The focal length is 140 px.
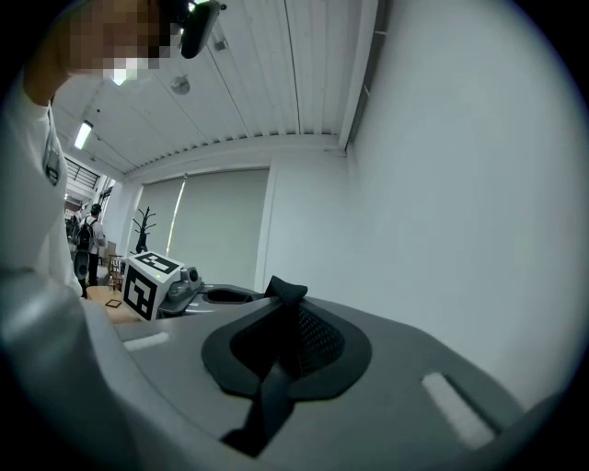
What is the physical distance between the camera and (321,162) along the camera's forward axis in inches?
70.49

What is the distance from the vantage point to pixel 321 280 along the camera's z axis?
4.843ft

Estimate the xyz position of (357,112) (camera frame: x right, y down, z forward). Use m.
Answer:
(0.774, -1.431, 1.284)

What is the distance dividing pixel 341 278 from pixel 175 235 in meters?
2.814

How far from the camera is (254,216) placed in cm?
192.8

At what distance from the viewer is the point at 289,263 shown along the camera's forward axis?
1567 millimetres

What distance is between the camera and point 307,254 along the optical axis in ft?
5.113

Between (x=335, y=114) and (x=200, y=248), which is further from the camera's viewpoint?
(x=200, y=248)

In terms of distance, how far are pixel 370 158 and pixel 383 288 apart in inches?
45.81

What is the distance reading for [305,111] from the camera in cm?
143.8

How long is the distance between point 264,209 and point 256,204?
293 millimetres

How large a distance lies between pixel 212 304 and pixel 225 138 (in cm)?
261.7

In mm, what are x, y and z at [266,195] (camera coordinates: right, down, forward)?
(-359, -471, 1791)

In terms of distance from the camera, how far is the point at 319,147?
1.775 meters

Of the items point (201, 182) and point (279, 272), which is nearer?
point (279, 272)

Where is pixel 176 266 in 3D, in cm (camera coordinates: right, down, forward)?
(-17.2, 5.2, 16.4)

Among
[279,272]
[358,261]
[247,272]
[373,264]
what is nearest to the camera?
[373,264]

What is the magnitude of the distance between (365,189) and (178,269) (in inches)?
60.09

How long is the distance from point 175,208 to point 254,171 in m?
1.767

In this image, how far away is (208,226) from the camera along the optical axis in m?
2.015

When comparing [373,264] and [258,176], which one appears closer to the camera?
[373,264]

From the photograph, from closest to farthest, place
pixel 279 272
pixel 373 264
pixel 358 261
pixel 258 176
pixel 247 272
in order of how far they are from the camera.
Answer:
pixel 373 264 < pixel 358 261 < pixel 279 272 < pixel 247 272 < pixel 258 176

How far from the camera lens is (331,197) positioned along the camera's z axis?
1.663 m
